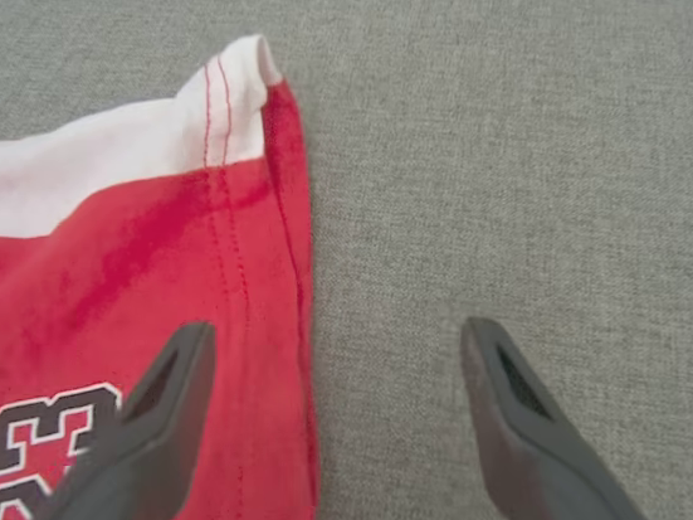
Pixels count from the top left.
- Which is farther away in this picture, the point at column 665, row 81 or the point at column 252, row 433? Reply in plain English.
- It would be the point at column 665, row 81.
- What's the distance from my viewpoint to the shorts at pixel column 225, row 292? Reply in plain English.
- Close to 155 mm.
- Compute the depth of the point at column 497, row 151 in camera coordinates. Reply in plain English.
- The point at column 497, row 151 sits about 176 mm away.
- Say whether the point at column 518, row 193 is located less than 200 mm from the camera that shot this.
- yes
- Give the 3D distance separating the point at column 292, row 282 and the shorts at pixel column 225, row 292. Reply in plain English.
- Straight line: 17 mm.
